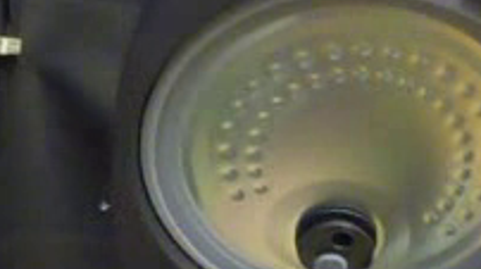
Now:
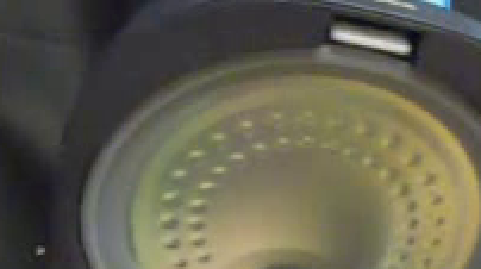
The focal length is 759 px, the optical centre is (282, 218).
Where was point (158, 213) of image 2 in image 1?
[215, 144]
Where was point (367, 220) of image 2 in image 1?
[423, 152]
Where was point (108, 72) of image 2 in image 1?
[162, 6]
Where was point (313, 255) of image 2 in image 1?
[369, 188]
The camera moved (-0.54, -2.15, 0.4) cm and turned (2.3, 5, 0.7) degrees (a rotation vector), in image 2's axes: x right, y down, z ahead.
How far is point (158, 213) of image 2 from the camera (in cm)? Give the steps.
Same point in image 1: (215, 144)
Lens distortion: too large to triangulate
Depth ~ 35.2 cm
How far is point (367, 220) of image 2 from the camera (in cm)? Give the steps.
Same point in image 1: (423, 152)
Lens distortion: too large to triangulate
Depth ~ 35.7 cm
